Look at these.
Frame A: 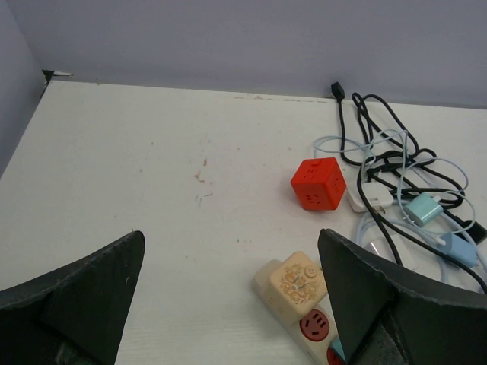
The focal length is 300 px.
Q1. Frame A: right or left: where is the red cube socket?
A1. Right.

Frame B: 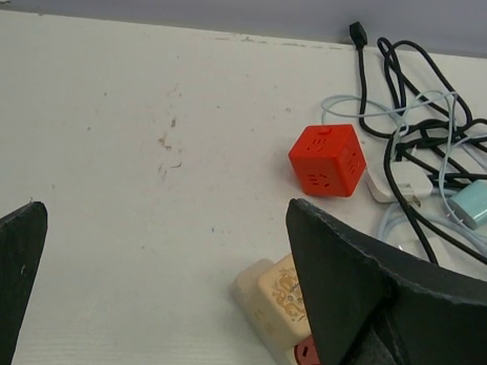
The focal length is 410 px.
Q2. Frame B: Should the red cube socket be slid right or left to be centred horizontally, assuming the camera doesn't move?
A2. Left.

